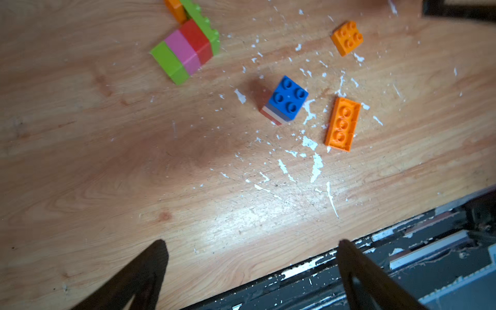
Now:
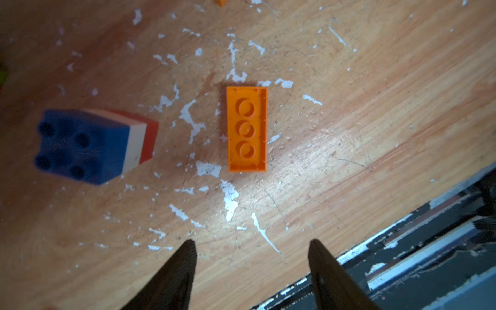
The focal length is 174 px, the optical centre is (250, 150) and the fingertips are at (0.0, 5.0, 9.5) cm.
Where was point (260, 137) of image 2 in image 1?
[349, 131]
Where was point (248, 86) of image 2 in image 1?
[350, 100]
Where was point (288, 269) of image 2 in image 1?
[340, 232]
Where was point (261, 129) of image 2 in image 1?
[350, 126]
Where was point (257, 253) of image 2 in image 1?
[323, 213]
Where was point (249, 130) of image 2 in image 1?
[344, 125]
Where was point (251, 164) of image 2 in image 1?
[340, 146]
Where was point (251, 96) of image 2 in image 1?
[349, 106]
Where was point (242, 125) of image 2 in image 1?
[341, 121]
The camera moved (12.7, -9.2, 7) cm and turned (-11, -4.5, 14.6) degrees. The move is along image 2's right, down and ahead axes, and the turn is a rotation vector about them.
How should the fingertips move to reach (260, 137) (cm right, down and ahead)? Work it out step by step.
In image 1: (349, 131)
Lens distortion: small
Without the rotation = (349, 131) rotated by (11, 4.5, -14.6) degrees = (361, 65)
Shift in x = 361 − 260 = 101 px
Pixels from centre = 361 − 250 = 111 px
Depth = (focal length × move right − pixels from centre × move ahead) ÷ shift = (174 × 12.7 − 111 × 7) ÷ 101 = (2209.8 − 777) ÷ 101 = 1432.8 ÷ 101 = 14.2 cm
Right of the camera = (x − centre x) × depth ÷ focal length = (260 − 250) × 14.2 ÷ 174 = 0.8 cm
Down from the camera = (y − centre y) × depth ÷ focal length = (137 − 150) × 14.2 ÷ 174 = -1.1 cm
From the fingertips = (right, down, depth) − fingertips = (0.8, -1.1, 14.2) − (0.0, 5.0, 9.5) = (0.8, -6.1, 4.7) cm
Would closing now pinch that exact spot? no
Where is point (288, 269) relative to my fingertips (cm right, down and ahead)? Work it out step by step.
In image 1: (340, 232)
Lens distortion: small
Without the rotation = (340, 232) rotated by (11, 4.5, -14.6) degrees = (366, 171)
Shift in y = 171 − 269 = -98 px
Pixels from centre = 171 − 150 = 21 px
Depth = (focal length × move down − pixels from centre × move ahead) ÷ shift = (174 × (-9.2) − 21 × 7) ÷ (-98) = (-1600.8 − 147) ÷ (-98) = -1747.8 ÷ (-98) = 17.8 cm
Right of the camera ≈ 3.9 cm
Down from the camera ≈ 11.4 cm
From the fingertips = (right, down, depth) − fingertips = (3.9, 11.4, 17.8) − (0.0, 5.0, 9.5) = (3.9, 6.4, 8.3) cm
Would closing now pinch that exact spot? no
